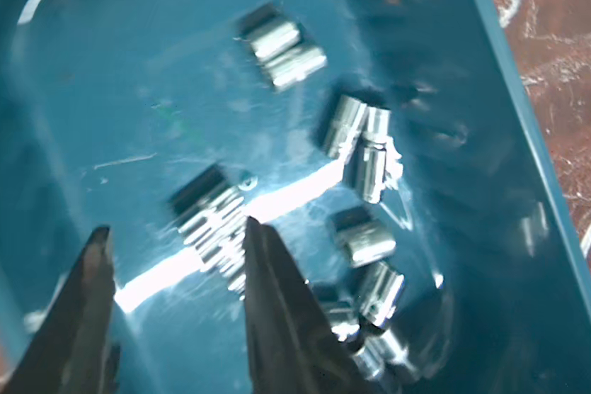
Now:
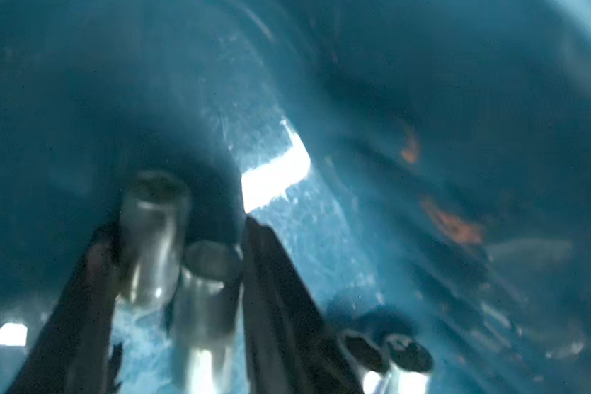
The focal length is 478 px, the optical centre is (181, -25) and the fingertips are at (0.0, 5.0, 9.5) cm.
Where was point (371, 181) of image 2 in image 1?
[361, 3]
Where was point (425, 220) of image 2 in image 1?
[382, 5]
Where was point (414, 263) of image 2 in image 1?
[381, 50]
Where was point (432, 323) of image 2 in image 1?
[390, 90]
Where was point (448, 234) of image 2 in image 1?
[391, 2]
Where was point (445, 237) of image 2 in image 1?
[390, 6]
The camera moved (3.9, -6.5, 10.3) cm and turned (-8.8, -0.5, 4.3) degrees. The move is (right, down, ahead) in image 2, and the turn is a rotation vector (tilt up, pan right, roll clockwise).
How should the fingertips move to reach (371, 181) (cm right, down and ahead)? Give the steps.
Match in image 1: (361, 3)
Lens distortion: small
Corrected for the turn = (361, 3) rotated by (8.8, 0.5, -4.3) degrees = (366, -84)
Disparity in y = -84 − 181 = -265 px
Pixels from centre = -84 − (-25) = -59 px
Depth = (focal length × move down − pixels from centre × move ahead) / disparity = (478 × (-6.5) − (-59) × 10.3) / (-265) = (-3107 − (-607.7)) / (-265) = -2499.3 / (-265) = 9.4 cm
Right of the camera ≈ 3.8 cm
Down from the camera ≈ 3.8 cm
From the fingertips = (right, down, depth) − fingertips = (3.8, 3.8, 9.4) − (0.0, 5.0, 9.5) = (3.8, -1.2, -0.1) cm
Would closing now pinch that exact spot? maybe
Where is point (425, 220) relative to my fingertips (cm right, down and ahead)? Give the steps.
Match in image 1: (382, 5)
Lens distortion: small
Corrected for the turn = (382, 5) rotated by (8.8, 0.5, -4.3) degrees = (387, -84)
Disparity in y = -84 − 220 = -304 px
Pixels from centre = -84 − (-25) = -59 px
Depth = (focal length × move down − pixels from centre × move ahead) / disparity = (478 × (-6.5) − (-59) × 10.3) / (-304) = (-3107 − (-607.7)) / (-304) = -2499.3 / (-304) = 8.2 cm
Right of the camera ≈ 4.2 cm
Down from the camera ≈ 4.0 cm
From the fingertips = (right, down, depth) − fingertips = (4.2, 4.0, 8.2) − (0.0, 5.0, 9.5) = (4.2, -1.0, -1.3) cm
Would closing now pinch that exact spot? maybe
